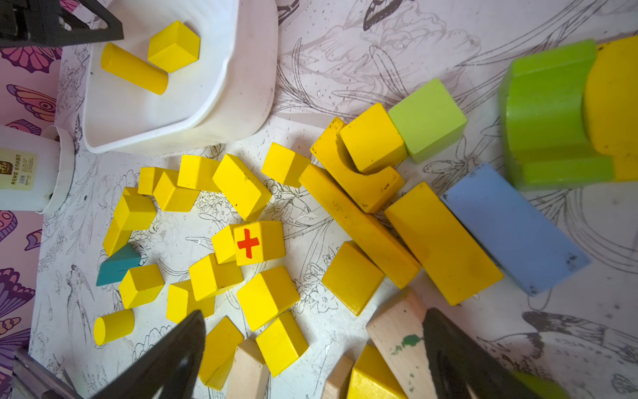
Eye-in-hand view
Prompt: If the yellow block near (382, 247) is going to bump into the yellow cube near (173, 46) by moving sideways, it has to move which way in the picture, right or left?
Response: left

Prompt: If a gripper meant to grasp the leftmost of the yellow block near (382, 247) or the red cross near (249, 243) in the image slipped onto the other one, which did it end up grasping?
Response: the yellow block

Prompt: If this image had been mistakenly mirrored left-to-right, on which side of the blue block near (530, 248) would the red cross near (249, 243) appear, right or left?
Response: right

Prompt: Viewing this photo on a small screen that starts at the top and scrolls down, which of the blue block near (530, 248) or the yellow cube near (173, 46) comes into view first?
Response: the yellow cube

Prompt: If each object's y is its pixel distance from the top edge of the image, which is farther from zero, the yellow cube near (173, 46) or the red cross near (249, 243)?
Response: the red cross

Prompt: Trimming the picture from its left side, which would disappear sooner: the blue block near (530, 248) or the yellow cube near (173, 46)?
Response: the yellow cube

